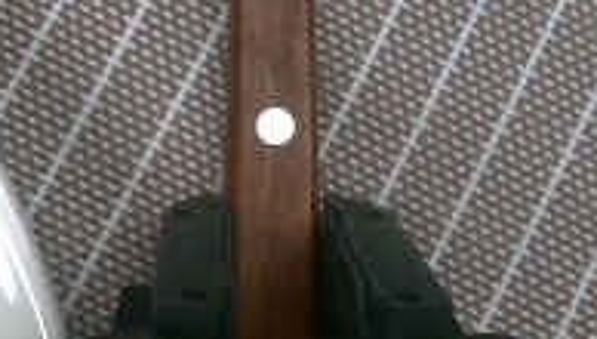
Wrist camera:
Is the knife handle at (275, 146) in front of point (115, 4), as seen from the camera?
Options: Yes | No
Yes

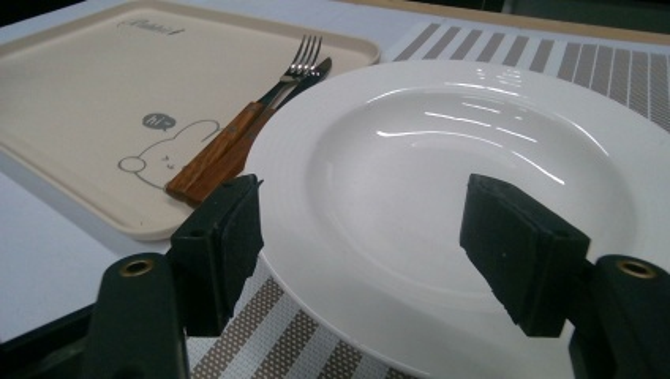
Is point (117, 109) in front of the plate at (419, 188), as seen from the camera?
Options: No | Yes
No

